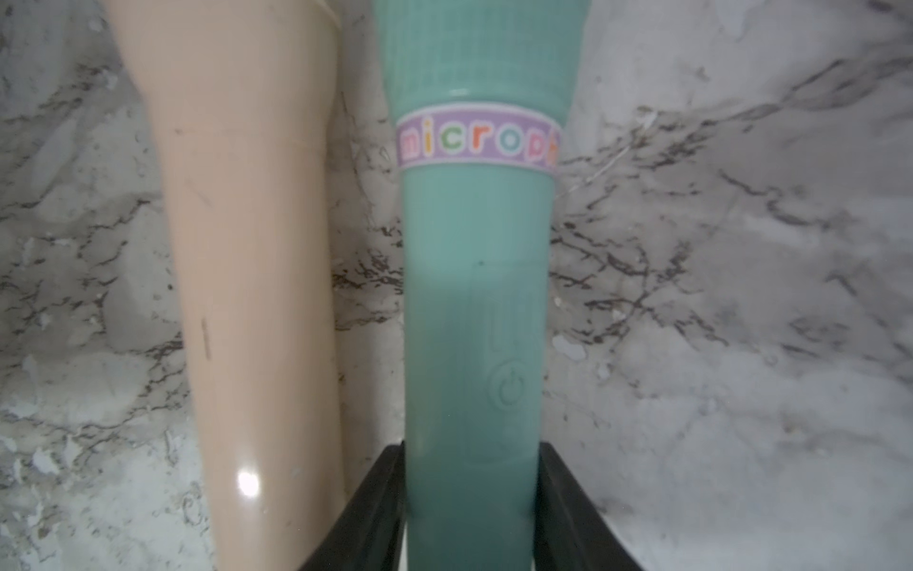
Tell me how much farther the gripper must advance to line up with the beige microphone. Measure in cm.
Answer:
1.2 cm
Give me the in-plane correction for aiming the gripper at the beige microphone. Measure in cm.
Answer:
Left: 4.7 cm / up: 9.6 cm
